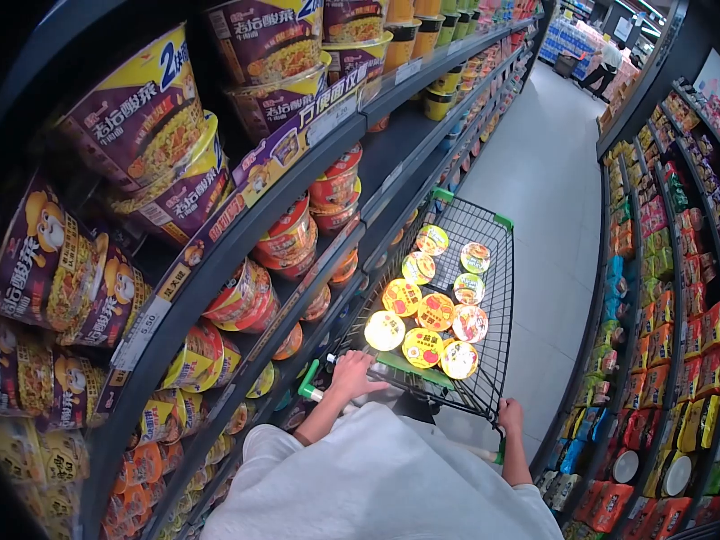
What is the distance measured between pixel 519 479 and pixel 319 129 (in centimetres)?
69.3

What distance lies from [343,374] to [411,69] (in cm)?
64.3

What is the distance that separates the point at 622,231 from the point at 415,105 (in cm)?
210.0

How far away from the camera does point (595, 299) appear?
152.5 centimetres

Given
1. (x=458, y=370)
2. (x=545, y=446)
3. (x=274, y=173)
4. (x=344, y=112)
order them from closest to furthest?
(x=274, y=173) < (x=344, y=112) < (x=458, y=370) < (x=545, y=446)

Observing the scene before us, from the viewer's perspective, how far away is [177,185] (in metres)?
0.191

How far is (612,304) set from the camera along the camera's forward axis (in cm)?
133.6

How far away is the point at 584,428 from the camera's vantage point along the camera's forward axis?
0.967 m

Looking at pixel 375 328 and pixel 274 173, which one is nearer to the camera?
pixel 274 173

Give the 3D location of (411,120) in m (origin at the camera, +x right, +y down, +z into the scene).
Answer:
(0.179, -0.544, 0.883)

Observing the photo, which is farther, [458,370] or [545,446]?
[545,446]

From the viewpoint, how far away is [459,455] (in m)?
0.374

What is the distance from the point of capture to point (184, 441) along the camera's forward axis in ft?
1.389

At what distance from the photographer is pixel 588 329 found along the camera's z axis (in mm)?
1443

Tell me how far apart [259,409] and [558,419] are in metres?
1.774

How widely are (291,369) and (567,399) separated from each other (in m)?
1.720

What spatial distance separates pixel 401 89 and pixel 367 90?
0.102 m

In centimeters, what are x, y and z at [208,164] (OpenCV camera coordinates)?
(-14.1, -9.8, 21.3)

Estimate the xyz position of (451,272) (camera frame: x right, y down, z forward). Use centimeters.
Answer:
(41.5, 1.0, 120.5)

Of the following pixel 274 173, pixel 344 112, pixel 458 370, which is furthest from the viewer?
pixel 458 370

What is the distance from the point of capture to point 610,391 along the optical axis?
98.5 cm

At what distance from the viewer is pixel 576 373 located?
133.3 cm
